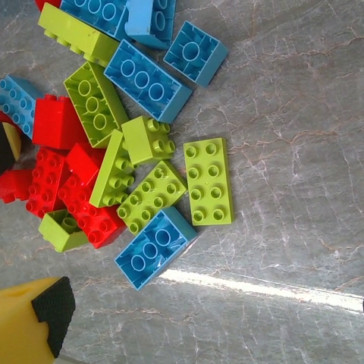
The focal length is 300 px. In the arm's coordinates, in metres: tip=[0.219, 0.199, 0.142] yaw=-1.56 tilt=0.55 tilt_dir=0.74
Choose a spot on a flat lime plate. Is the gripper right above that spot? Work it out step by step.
Flat lime plate: at (208, 181)
Spot straight below the gripper: (285, 219)
Gap right in the picture ≈ -0.056 m
Gap up in the picture ≈ 0.028 m
Picture right, in the arm's axes = (cos(yaw), sin(yaw)) = (cos(-1.56), sin(-1.56)) = (0.011, -1.000)
Picture up, in the arm's axes = (-sin(yaw), cos(yaw)) = (1.000, 0.011)
Move = gap right × picture right + gap up × picture up = -0.056 × (0.011, -1.000) + 0.028 × (1.000, 0.011) = (0.027, 0.056) m
Goal = tip + move = (0.219, 0.199) + (0.027, 0.056) = (0.246, 0.255) m
Length of the move = √(0.027² + 0.056²) = 0.062 m
Lined up (within 0.02 m)? 0.062 ≥ 0.02, so no
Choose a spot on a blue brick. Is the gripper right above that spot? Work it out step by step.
Blue brick: at (155, 246)
Spot straight below the gripper: (285, 219)
Gap right in the picture ≈ -0.093 m
Gap up in the picture ≈ -0.022 m
Picture right, in the arm's axes = (cos(yaw), sin(yaw)) = (cos(-1.56), sin(-1.56)) = (0.011, -1.000)
Picture up, in the arm's axes = (-sin(yaw), cos(yaw)) = (1.000, 0.011)
Move = gap right × picture right + gap up × picture up = -0.093 × (0.011, -1.000) + (-0.022) × (1.000, 0.011) = (-0.023, 0.093) m
Goal = tip + move = (0.219, 0.199) + (-0.023, 0.093) = (0.196, 0.292) m
Length of the move = √((-0.023)² + 0.093²) = 0.096 m
Lined up (within 0.02 m)? 0.096 ≥ 0.02, so no
